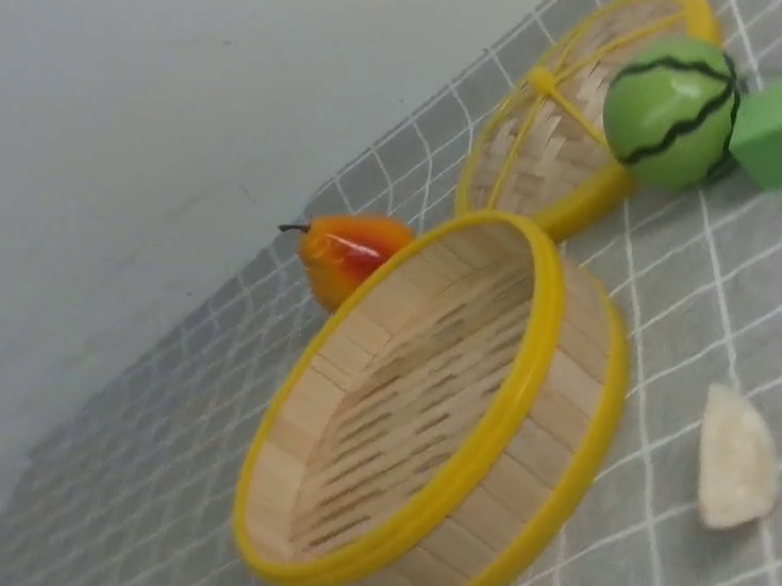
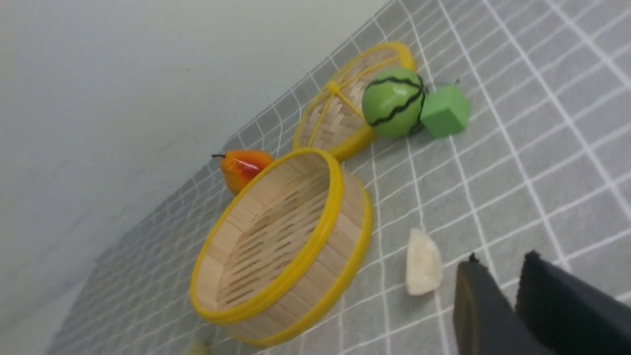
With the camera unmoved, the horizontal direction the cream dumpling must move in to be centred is left.
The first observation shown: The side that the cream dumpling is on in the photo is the right.
